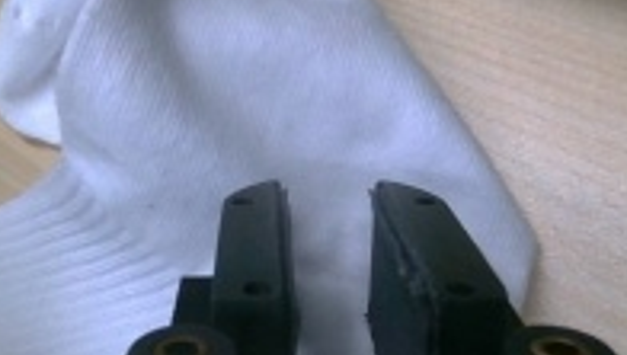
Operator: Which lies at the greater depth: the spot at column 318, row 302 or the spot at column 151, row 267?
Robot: The spot at column 151, row 267
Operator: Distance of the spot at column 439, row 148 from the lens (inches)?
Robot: About 4.4 inches
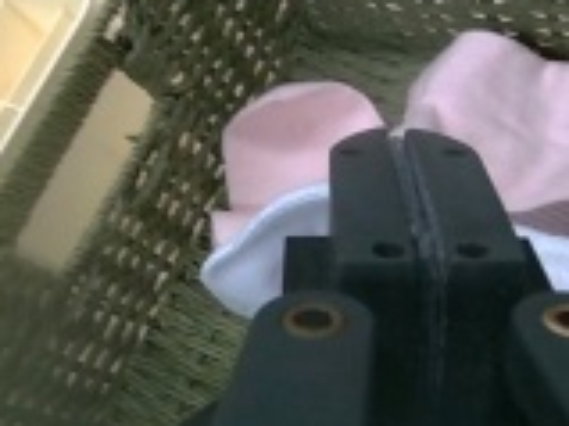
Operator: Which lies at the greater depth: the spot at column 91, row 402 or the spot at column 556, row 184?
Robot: The spot at column 91, row 402
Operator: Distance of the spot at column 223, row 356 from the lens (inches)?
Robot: About 13.2 inches
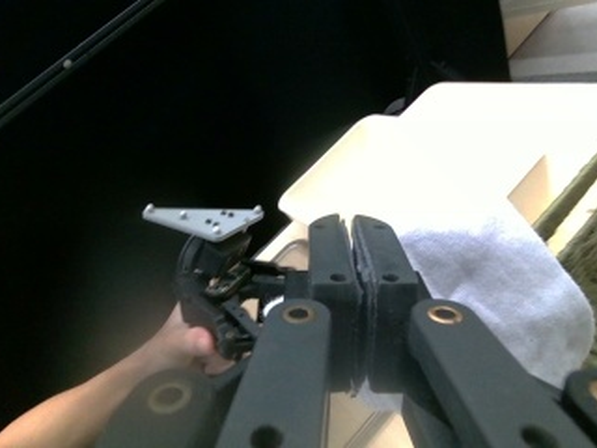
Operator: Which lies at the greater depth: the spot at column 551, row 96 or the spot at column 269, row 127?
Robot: The spot at column 269, row 127
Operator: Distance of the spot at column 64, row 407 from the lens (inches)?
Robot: About 16.5 inches
